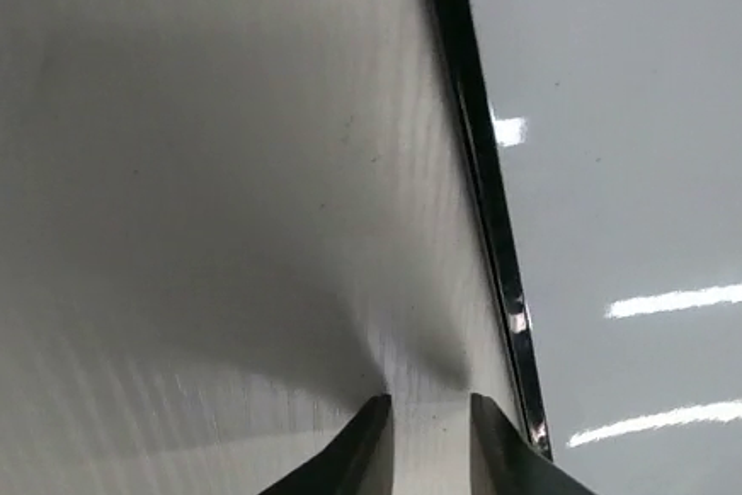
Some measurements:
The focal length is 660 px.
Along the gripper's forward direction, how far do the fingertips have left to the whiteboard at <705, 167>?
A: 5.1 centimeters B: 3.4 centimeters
B
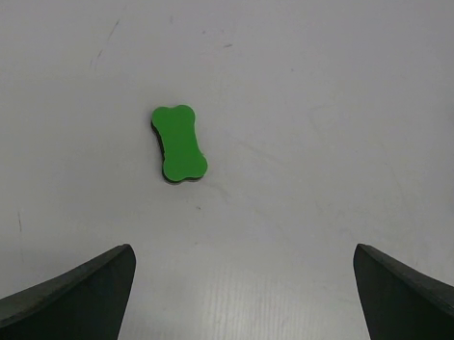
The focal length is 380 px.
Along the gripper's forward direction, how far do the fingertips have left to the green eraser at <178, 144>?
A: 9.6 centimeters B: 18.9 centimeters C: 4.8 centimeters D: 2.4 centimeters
B
